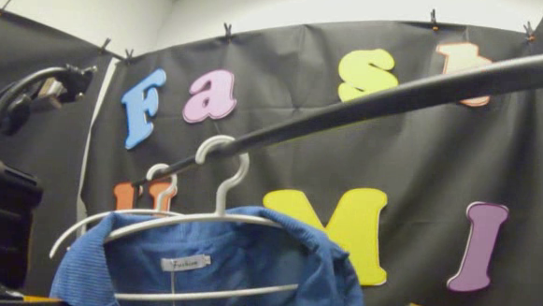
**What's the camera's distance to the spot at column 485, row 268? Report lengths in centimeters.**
56.8 cm

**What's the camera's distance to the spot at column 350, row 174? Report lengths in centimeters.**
80.8 cm

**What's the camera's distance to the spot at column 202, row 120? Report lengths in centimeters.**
102.0 cm

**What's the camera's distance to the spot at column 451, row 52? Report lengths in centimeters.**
82.7 cm

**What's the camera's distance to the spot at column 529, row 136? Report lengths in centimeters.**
64.9 cm

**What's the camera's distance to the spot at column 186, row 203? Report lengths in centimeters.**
94.9 cm

